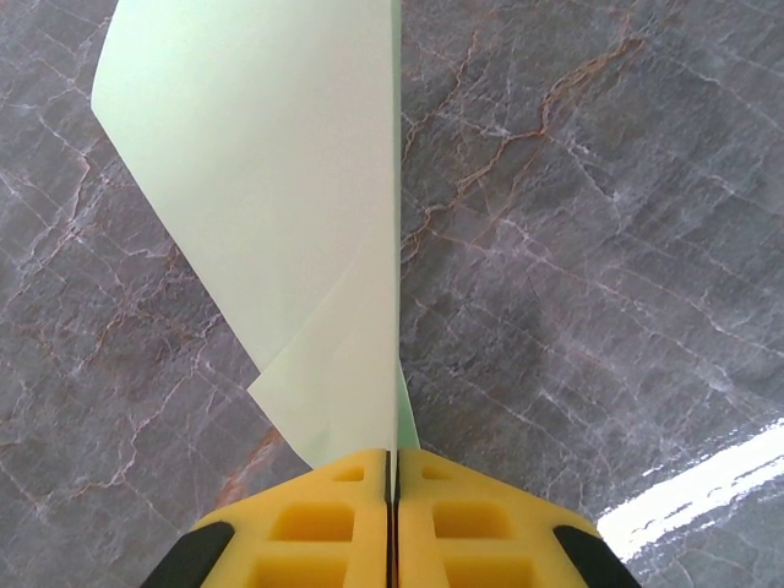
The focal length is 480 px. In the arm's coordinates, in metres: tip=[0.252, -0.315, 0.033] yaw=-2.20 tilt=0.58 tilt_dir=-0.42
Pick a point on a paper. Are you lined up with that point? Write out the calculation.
Paper: at (249, 113)
Spot straight below the gripper: (405, 451)
Gap right in the image ~ -0.040 m
Gap up in the image ~ 0.087 m
Image right, in the arm's axes = (cos(yaw), sin(yaw)) = (cos(-2.20), sin(-2.20)) = (-0.589, -0.808)
Image up, in the arm's axes = (-sin(yaw), cos(yaw)) = (0.808, -0.589)
Move = gap right * image right + gap up * image up = -0.040 * (-0.589, -0.808) + 0.087 * (0.808, -0.589) = (0.094, -0.019) m
Target = tip + move = (0.252, -0.315) + (0.094, -0.019) = (0.346, -0.334) m
Distance to move = sqrt(0.094**2 + (-0.019)**2) = 0.096 m
Lined up (within 0.02 m)? 0.096 >= 0.02, so no
